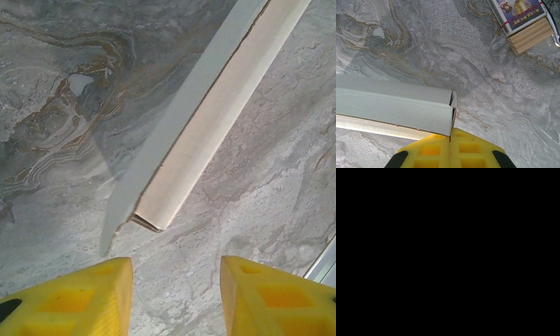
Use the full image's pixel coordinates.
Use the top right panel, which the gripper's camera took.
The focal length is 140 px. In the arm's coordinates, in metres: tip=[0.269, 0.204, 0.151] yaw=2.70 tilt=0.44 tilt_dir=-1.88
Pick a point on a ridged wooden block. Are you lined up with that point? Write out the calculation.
Ridged wooden block: at (530, 36)
Spot straight below the gripper: (454, 104)
Error right in the image ≈ 0.116 m
Error up in the image ≈ 0.103 m
Image right, in the arm's axes = (cos(yaw), sin(yaw)) = (cos(2.70), sin(2.70)) = (-0.904, 0.427)
Image up, in the arm's axes = (-sin(yaw), cos(yaw)) = (-0.427, -0.904)
Move = error right × image right + error up × image up = 0.116 × (-0.904, 0.427) + 0.103 × (-0.427, -0.904) = (-0.149, -0.044) m
Goal = tip + move = (0.269, 0.204) + (-0.149, -0.044) = (0.120, 0.160) m
Length of the move = √((-0.149)² + (-0.044)²) = 0.155 m
Lined up (within 0.02 m)? 0.155 ≥ 0.02, so no
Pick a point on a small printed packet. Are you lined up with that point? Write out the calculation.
Small printed packet: at (521, 14)
Spot straight below the gripper: (454, 104)
Error right in the image ≈ 0.102 m
Error up in the image ≈ 0.136 m
Image right, in the arm's axes = (cos(yaw), sin(yaw)) = (cos(2.70), sin(2.70)) = (-0.904, 0.427)
Image up, in the arm's axes = (-sin(yaw), cos(yaw)) = (-0.427, -0.904)
Move = error right × image right + error up × image up = 0.102 × (-0.904, 0.427) + 0.136 × (-0.427, -0.904) = (-0.150, -0.079) m
Goal = tip + move = (0.269, 0.204) + (-0.150, -0.079) = (0.119, 0.125) m
Length of the move = √((-0.150)² + (-0.079)²) = 0.170 m
Lined up (within 0.02 m)? 0.170 ≥ 0.02, so no
